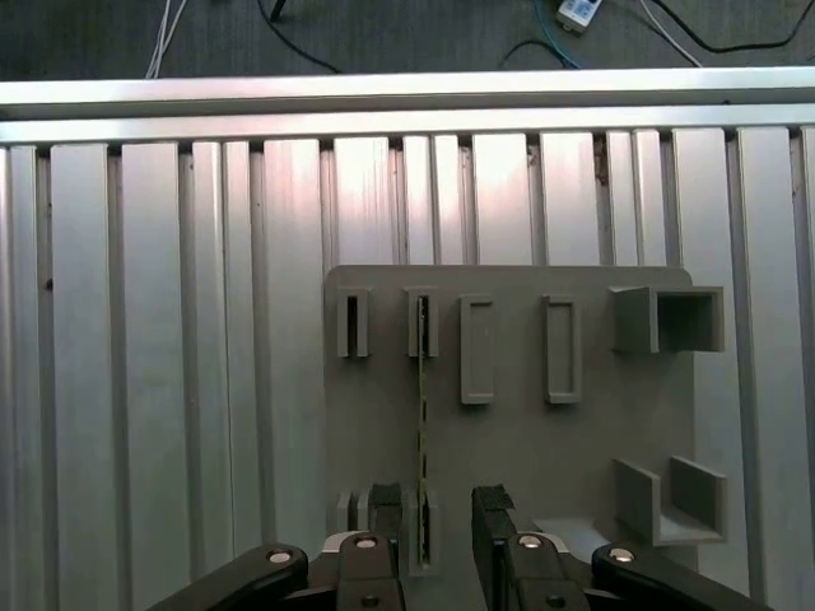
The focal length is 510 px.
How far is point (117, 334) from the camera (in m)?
0.28
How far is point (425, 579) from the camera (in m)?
0.28
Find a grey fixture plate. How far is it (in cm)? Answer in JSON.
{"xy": [535, 446], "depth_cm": 27.8}
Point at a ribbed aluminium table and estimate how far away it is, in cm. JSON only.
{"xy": [153, 383], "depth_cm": 27.9}
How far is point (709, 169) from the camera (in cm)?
29.5
